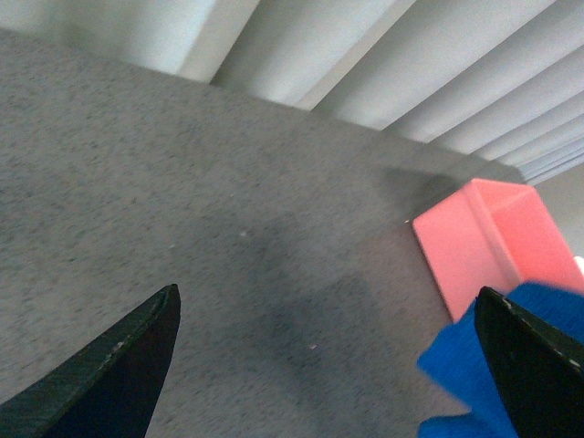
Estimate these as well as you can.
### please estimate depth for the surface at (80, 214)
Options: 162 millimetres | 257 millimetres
257 millimetres

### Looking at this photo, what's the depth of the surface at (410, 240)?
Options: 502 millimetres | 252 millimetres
502 millimetres

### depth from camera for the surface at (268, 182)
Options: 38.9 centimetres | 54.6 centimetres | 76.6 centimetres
38.9 centimetres

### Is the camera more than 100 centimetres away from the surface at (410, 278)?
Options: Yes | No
No

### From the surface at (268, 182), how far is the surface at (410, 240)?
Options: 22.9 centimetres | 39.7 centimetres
22.9 centimetres

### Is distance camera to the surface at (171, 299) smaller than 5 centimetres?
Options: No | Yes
No

